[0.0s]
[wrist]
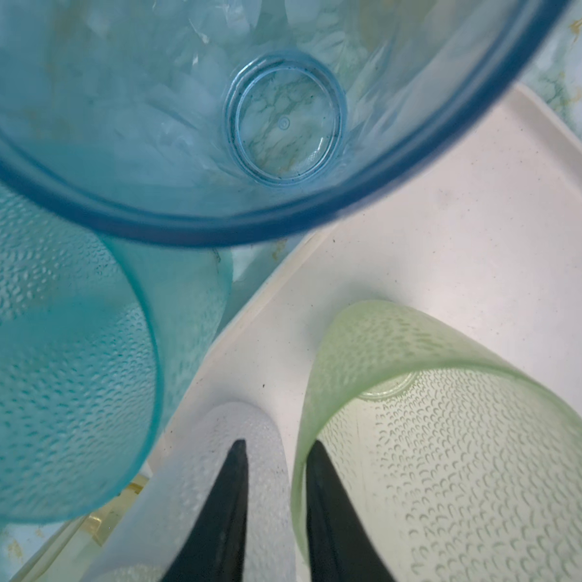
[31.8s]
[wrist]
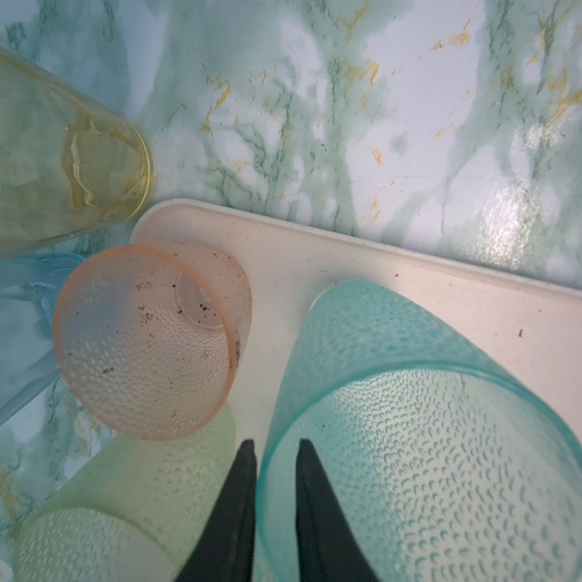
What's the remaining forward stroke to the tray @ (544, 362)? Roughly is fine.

About 0.07 meters.

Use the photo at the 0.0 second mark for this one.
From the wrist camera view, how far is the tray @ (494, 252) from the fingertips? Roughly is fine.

About 0.14 meters.

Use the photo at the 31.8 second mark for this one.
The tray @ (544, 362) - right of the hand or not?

Yes.

